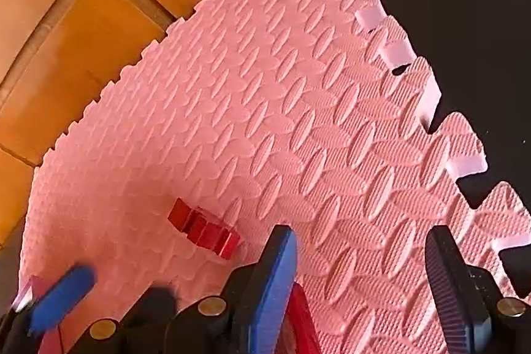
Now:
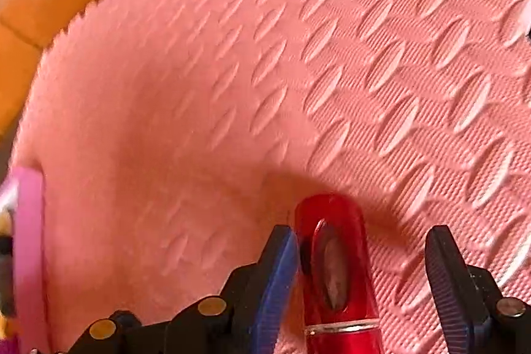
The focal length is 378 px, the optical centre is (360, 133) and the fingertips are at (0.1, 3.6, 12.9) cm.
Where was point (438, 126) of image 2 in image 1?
[356, 217]
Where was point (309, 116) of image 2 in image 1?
[261, 221]
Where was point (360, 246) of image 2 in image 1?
[306, 320]
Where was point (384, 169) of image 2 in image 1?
[319, 256]
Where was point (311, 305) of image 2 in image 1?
out of view
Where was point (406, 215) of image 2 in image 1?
[339, 290]
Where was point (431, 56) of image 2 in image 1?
[347, 158]
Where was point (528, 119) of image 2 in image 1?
[426, 200]
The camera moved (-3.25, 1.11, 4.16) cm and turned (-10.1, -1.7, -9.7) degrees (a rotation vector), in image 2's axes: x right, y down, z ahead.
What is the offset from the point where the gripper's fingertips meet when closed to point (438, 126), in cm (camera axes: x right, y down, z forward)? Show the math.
Match in image 1: (356, 217)
Lens distortion: small
Without the rotation = (356, 217) rotated by (10.1, 1.7, 9.7) degrees = (359, 148)
Shift in x = 359 − 438 = -79 px
Pixels from centre = 359 − 360 = -1 px
Depth = (focal length × move right − pixels from centre × move ahead) / shift = (378 × (-3.25) − (-1) × 4.16) / (-79) = (-1228.5 − (-4.16)) / (-79) = -1224.34 / (-79) = 15.5 cm
Right of the camera = (x − centre x) × depth / focal length = (438 − 360) × 15.5 / 378 = 3.2 cm
Down from the camera = (y − centre y) × depth / focal length = (126 − 133) × 15.5 / 378 = -0.3 cm
From the fingertips = (right, down, depth) − fingertips = (3.2, -0.3, 15.5) − (0.1, 3.6, 12.9) = (3.1, -3.9, 2.6) cm
Between the fingers? no
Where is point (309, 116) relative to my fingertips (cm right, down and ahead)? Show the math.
Match in image 1: (261, 221)
Lens distortion: too large to triangulate
Depth ≈ 17.9 cm
Right of the camera = (x − centre x) × depth / focal length = (309 − 360) × 17.9 / 378 = -2.4 cm
Down from the camera = (y − centre y) × depth / focal length = (116 − 133) × 17.9 / 378 = -0.8 cm
From the fingertips = (right, down, depth) − fingertips = (-2.4, -0.8, 17.9) − (0.1, 3.6, 12.9) = (-2.5, -4.4, 5.0) cm
Between the fingers? no
